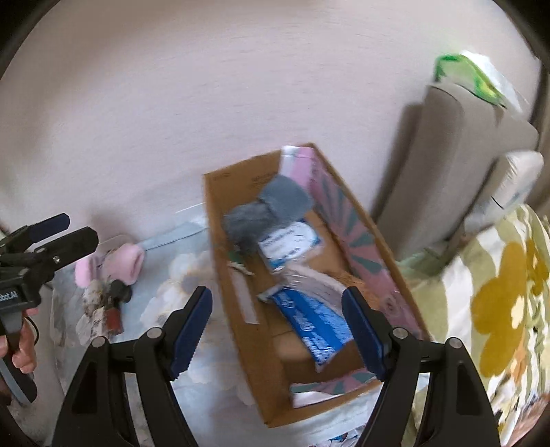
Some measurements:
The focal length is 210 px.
Is the surface at <107, 198> less than 500 mm from the camera?
a. Yes
b. No
a
Would you say the surface at <242, 251> or the blue pouch at pixel <313, 323> is farther from the camera?
a. the surface at <242, 251>
b. the blue pouch at pixel <313, 323>
a
Please report the distance between the lens and the surface at <372, 329>.
a. 75 mm
b. 45 mm
a
What is the depth value of the red lipstick at pixel <113, 316>?
a. 252 mm
b. 383 mm
c. 166 mm
a
